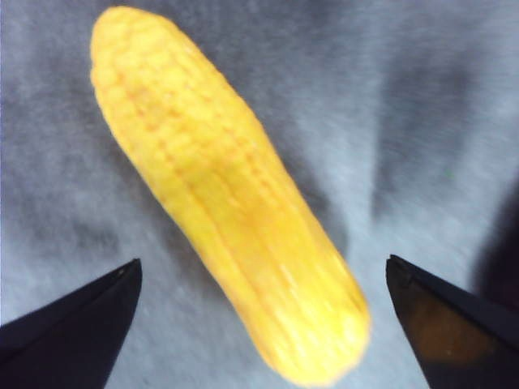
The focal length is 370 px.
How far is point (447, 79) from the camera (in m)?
0.145
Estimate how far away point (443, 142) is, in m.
0.152
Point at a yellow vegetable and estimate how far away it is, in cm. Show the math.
Location: (199, 146)
Edges: (178, 224), (277, 157)
Size in pixels = √((277 − 178)² + (224 − 157)²) = 120 px
Physical size ≈ 3.7 cm
Depth = focal length × physical size ÷ size in pixels = 370 × 3.7 ÷ 120 = 11.4 cm
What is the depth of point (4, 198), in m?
0.140
